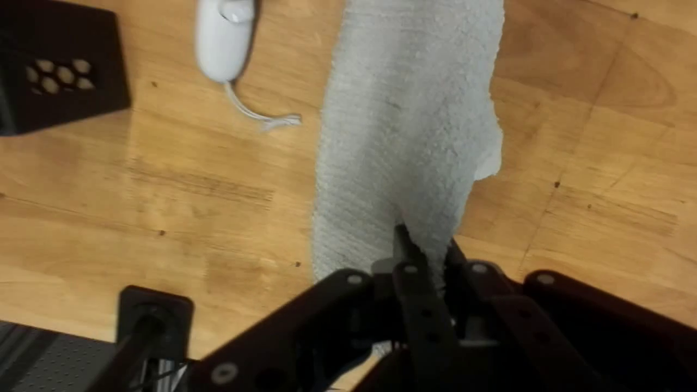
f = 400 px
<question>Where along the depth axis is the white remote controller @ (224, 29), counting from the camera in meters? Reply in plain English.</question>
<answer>Its depth is about 0.308 m.</answer>
